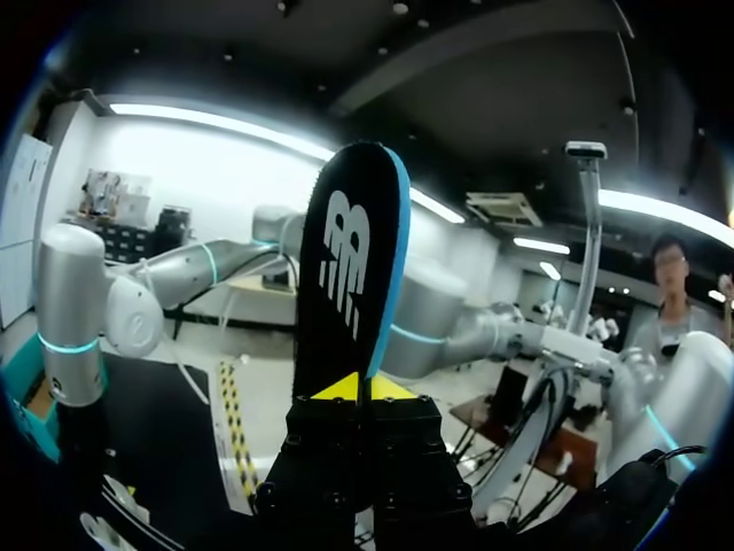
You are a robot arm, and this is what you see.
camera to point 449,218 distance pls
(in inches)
179
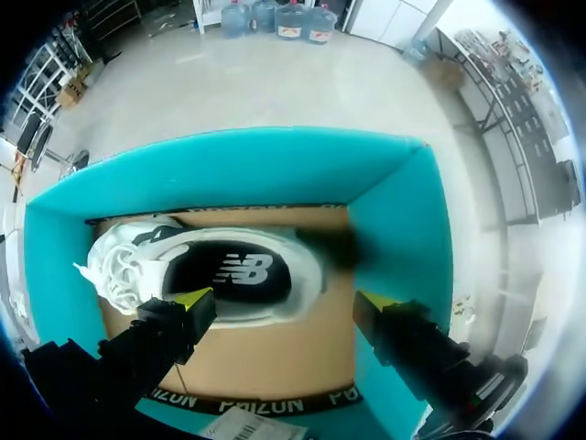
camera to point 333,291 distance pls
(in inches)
9
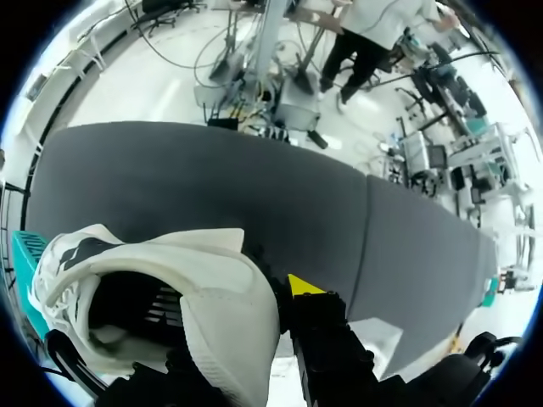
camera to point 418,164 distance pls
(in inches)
47
